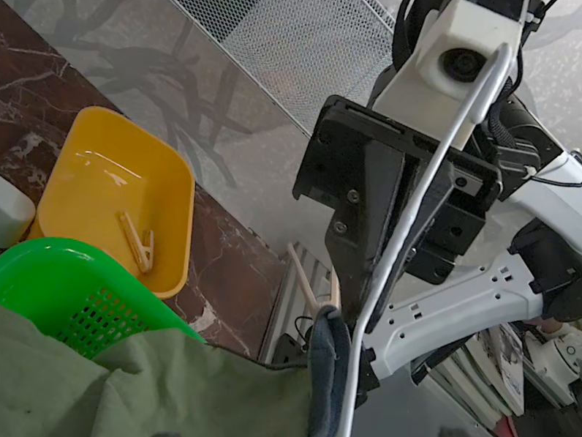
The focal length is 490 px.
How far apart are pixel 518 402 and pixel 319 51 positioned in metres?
0.724

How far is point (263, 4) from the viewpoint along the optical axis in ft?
2.083

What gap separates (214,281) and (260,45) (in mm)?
307

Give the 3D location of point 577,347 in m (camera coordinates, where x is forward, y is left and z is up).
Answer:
(1.317, -0.769, -0.318)

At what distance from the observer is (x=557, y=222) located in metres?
0.437

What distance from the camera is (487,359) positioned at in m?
0.963

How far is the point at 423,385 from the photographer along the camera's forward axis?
0.910 meters

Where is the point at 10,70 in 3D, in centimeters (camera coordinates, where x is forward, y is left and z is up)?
(64.5, 36.5, 18.3)

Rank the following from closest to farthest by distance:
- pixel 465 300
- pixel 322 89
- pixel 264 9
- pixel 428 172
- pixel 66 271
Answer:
1. pixel 428 172
2. pixel 66 271
3. pixel 465 300
4. pixel 264 9
5. pixel 322 89

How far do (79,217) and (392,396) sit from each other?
546mm

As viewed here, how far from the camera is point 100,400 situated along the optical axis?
29.9 centimetres

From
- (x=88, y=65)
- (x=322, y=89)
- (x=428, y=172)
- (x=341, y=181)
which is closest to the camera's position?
(x=428, y=172)

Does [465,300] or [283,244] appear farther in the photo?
[283,244]

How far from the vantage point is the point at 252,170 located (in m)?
0.850

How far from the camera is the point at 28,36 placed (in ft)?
2.329

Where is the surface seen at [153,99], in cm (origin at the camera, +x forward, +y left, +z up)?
(82.3, 22.9, 19.1)

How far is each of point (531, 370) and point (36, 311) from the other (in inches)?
49.50

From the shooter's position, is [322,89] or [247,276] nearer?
[322,89]

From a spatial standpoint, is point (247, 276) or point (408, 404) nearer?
point (247, 276)

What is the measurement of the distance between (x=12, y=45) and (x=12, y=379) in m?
0.535

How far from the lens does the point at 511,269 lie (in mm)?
531

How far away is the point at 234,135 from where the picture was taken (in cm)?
82.7

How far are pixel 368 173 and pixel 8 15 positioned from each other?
70.0cm
